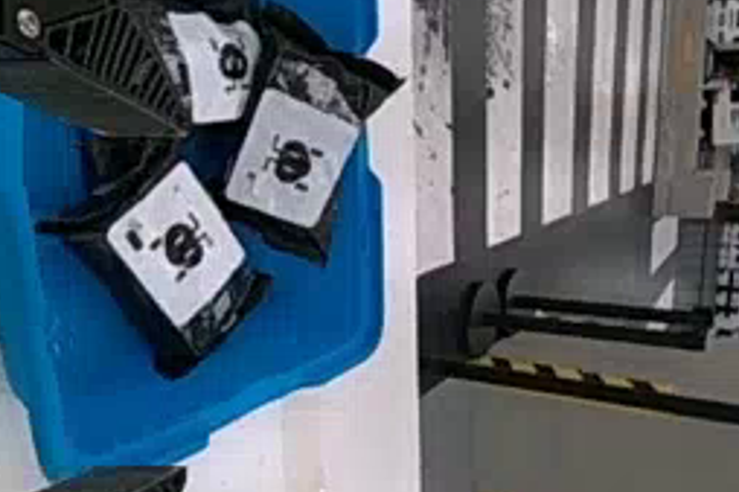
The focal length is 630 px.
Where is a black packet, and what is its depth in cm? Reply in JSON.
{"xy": [146, 234], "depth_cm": 29.5}
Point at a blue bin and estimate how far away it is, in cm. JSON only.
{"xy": [114, 417], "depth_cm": 29.3}
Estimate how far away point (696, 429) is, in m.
2.273
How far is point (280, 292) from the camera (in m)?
0.431
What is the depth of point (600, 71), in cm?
403.0
